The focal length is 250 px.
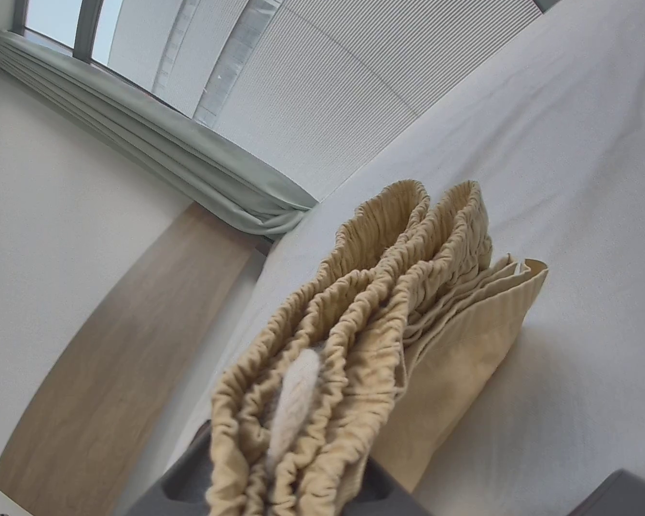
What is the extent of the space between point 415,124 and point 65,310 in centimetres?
136.4

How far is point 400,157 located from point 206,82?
0.898 meters

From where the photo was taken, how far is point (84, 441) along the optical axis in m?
0.411

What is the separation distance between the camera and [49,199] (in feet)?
2.247

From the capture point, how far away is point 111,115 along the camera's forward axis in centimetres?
84.4

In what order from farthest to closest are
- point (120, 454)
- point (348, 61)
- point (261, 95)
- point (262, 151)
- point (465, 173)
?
point (262, 151)
point (261, 95)
point (348, 61)
point (120, 454)
point (465, 173)

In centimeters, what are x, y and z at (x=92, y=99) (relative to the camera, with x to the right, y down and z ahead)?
(-107.2, -82.9, 79.3)

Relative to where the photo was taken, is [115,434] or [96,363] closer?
[115,434]

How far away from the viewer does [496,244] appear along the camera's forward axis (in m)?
0.267

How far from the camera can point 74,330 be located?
0.564 m

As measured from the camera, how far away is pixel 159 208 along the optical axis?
3.366ft

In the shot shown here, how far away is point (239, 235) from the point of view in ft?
3.894

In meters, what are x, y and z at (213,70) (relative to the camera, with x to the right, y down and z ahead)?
(-0.428, -0.820, 0.873)

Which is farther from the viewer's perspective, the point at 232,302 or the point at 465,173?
the point at 232,302

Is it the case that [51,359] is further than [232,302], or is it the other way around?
[232,302]

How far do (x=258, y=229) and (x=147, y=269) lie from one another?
0.527 meters

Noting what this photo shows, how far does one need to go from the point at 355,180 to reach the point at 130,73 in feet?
4.090

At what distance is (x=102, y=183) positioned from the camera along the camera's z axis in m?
0.890

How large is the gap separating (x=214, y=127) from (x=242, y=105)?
19.1 centimetres

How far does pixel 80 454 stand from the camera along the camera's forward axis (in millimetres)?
383

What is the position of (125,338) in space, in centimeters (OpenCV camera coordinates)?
(-66.4, 26.9, 65.8)

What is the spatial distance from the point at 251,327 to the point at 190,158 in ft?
2.614

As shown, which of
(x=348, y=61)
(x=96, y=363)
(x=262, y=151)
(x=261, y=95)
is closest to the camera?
(x=96, y=363)
